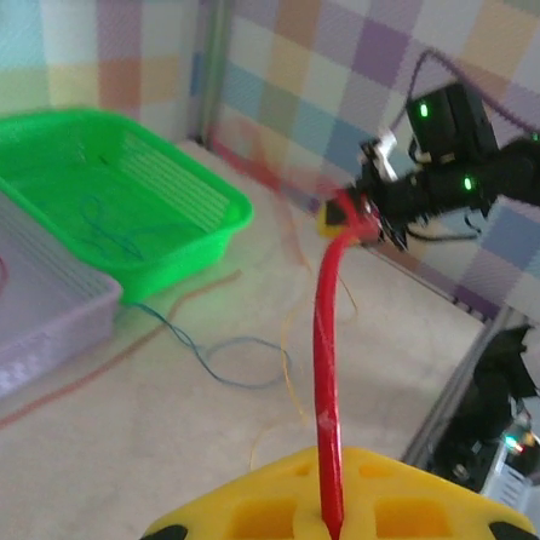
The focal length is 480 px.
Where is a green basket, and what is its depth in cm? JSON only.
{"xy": [133, 206], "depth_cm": 76.8}
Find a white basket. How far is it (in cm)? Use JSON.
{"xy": [41, 333], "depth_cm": 45.4}
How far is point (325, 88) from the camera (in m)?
0.880
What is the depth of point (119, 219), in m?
0.733
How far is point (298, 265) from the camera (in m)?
0.784
